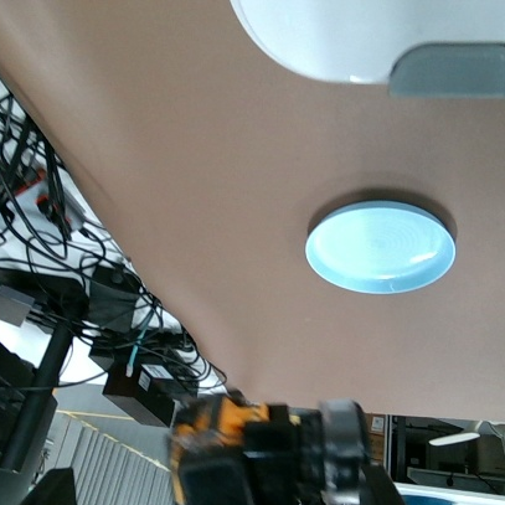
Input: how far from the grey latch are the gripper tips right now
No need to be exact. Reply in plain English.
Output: Around 0.23 m to the grey latch.
